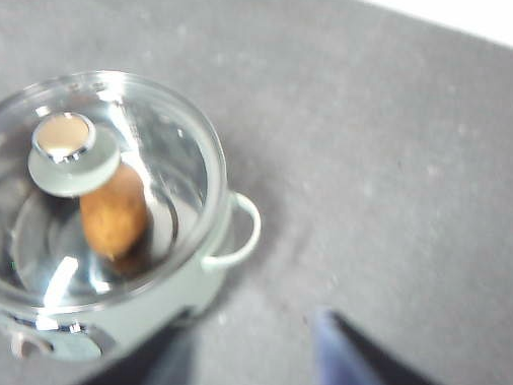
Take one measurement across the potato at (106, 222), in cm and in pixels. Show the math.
Actual size ≈ 6.6 cm
Edges: (86, 239), (143, 193)
Size in pixels = √((143 - 86)² + (239 - 193)²) = 73 px
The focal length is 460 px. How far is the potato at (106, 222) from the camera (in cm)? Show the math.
Distance = focal length · actual size / size in pixels = 460 · 6.6 / 73 = 41.6 cm
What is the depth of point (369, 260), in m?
0.510
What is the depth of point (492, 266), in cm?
50.7
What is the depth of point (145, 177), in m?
0.498
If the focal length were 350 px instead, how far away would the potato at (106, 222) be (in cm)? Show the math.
Distance = focal length · actual size / size in pixels = 350 · 6.6 / 73 = 31.6 cm
